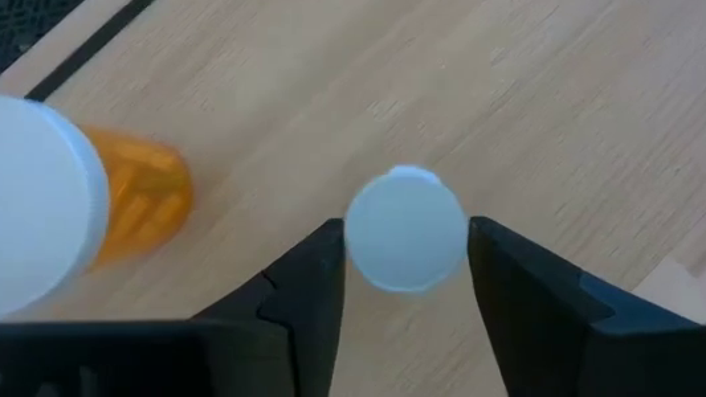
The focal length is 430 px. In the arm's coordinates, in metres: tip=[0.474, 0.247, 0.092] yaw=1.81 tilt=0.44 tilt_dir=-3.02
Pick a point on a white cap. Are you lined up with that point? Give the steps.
White cap: at (23, 177)
Going straight down, the gripper lands at: (389, 227)
Error right in the picture ~ -0.080 m
Error up in the picture ~ 0.014 m
Picture right, in the arm's axes = (cos(yaw), sin(yaw)) = (cos(1.81), sin(1.81)) = (-0.237, 0.972)
Picture up, in the arm's axes = (-sin(yaw), cos(yaw)) = (-0.972, -0.237)
Move = error right * picture right + error up * picture up = -0.080 * (-0.237, 0.972) + 0.014 * (-0.972, -0.237) = (0.005, -0.081) m
Target = tip + move = (0.474, 0.247) + (0.005, -0.081) = (0.479, 0.166) m
Distance to move = sqrt(0.005**2 + (-0.081)**2) = 0.081 m
Lined up (within 0.02 m)? 0.081 >= 0.02, so no
